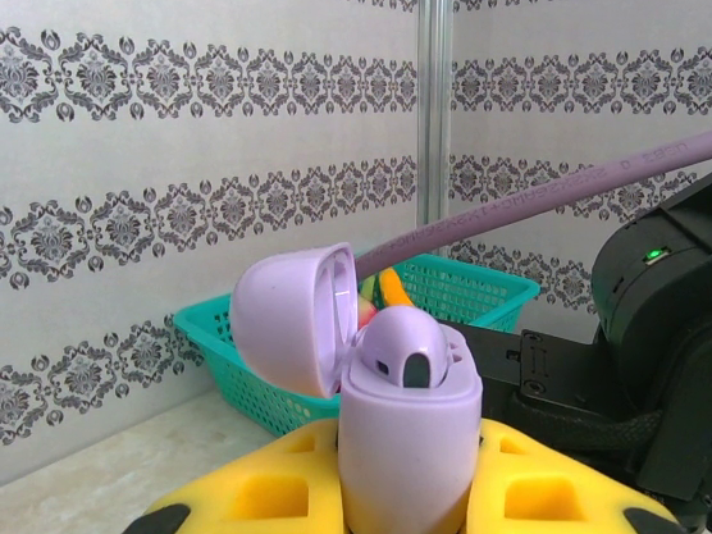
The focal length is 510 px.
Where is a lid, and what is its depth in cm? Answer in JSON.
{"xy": [295, 304], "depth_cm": 6.8}
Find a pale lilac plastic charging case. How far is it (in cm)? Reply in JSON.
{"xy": [407, 441], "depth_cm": 6.5}
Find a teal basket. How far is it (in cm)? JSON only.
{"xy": [459, 291], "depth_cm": 67.4}
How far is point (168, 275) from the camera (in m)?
0.519
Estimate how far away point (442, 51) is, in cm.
72.9
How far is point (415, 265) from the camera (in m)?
0.722
